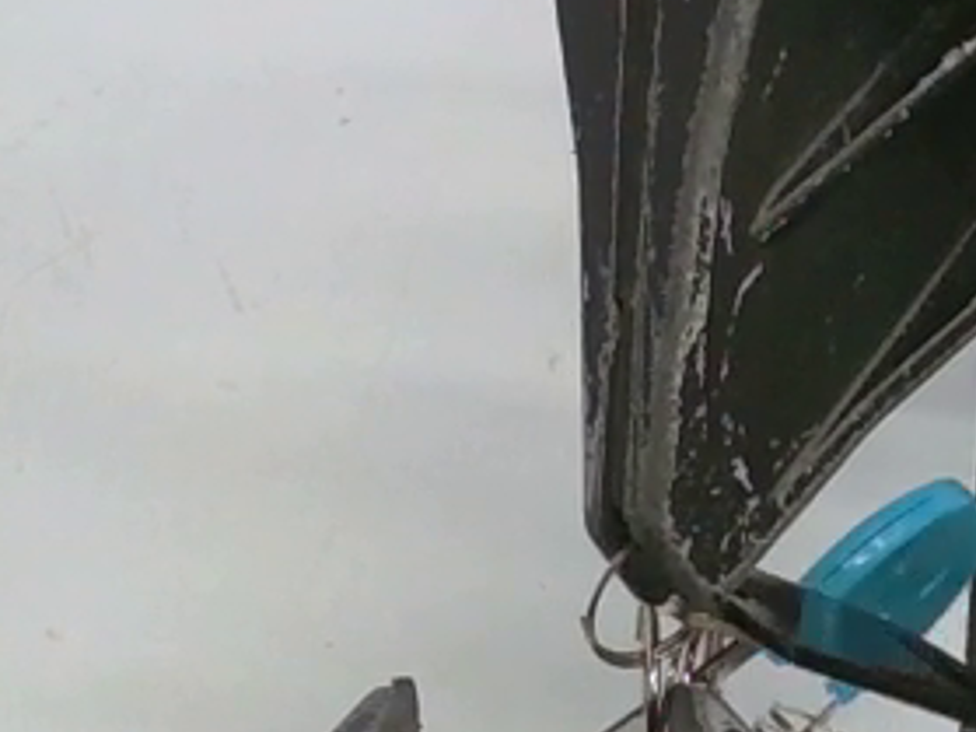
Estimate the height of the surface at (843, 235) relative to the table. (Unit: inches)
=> about 12.5 inches
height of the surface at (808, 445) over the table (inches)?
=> about 12.1 inches
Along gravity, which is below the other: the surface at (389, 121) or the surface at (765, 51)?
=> the surface at (389, 121)
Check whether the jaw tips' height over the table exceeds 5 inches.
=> yes
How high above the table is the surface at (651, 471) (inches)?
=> about 12.4 inches
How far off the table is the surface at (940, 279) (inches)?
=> about 12.1 inches
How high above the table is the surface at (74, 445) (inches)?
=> about 0.0 inches
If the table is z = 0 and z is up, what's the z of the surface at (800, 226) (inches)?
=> about 12.6 inches
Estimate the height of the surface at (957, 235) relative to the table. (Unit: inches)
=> about 12.1 inches
